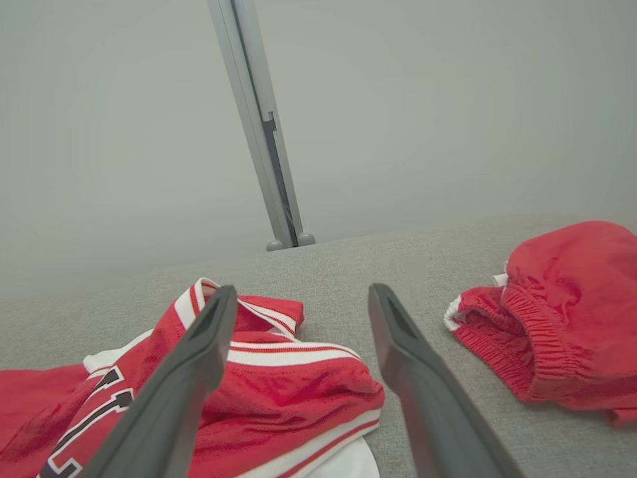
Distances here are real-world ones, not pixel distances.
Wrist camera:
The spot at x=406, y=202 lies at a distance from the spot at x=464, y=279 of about 43.4 centimetres.
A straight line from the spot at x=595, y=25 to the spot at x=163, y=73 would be 75.1 centimetres long.
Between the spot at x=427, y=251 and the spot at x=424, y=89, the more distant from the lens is the spot at x=424, y=89.
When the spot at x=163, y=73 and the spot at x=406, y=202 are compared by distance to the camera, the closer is the spot at x=163, y=73.
